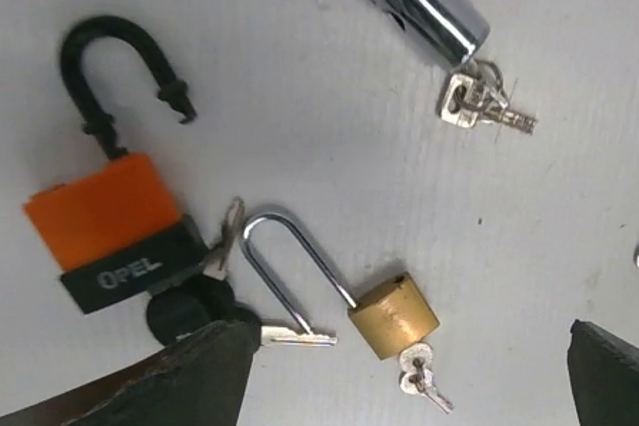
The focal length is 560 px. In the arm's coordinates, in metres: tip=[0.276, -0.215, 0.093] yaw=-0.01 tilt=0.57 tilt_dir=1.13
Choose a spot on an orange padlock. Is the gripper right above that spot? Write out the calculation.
Orange padlock: at (116, 230)
Spot straight below the gripper: (355, 237)
Offset right in the image ≈ -0.082 m
Offset up in the image ≈ 0.015 m
Image right, in the arm's axes = (cos(yaw), sin(yaw)) = (cos(-0.01), sin(-0.01)) = (1.000, -0.010)
Image up, in the arm's axes = (-sin(yaw), cos(yaw)) = (0.010, 1.000)
Move = offset right · image right + offset up · image up = -0.082 · (1.000, -0.010) + 0.015 · (0.010, 1.000) = (-0.082, 0.016) m
Goal = tip + move = (0.276, -0.215) + (-0.082, 0.016) = (0.194, -0.199) m
Length of the move = √((-0.082)² + 0.016²) = 0.084 m
Lined up (within 0.02 m)? 0.084 ≥ 0.02, so no
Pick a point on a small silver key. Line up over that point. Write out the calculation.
Small silver key: at (419, 383)
Spot straight below the gripper: (355, 237)
Offset right in the image ≈ 0.026 m
Offset up in the image ≈ -0.072 m
Image right, in the arm's axes = (cos(yaw), sin(yaw)) = (cos(-0.01), sin(-0.01)) = (1.000, -0.010)
Image up, in the arm's axes = (-sin(yaw), cos(yaw)) = (0.010, 1.000)
Move = offset right · image right + offset up · image up = 0.026 · (1.000, -0.010) + (-0.072) · (0.010, 1.000) = (0.025, -0.072) m
Goal = tip + move = (0.276, -0.215) + (0.025, -0.072) = (0.301, -0.287) m
Length of the move = √(0.025² + (-0.072)²) = 0.076 m
Lined up already (within 0.02 m)? 0.076 ≥ 0.02, so no
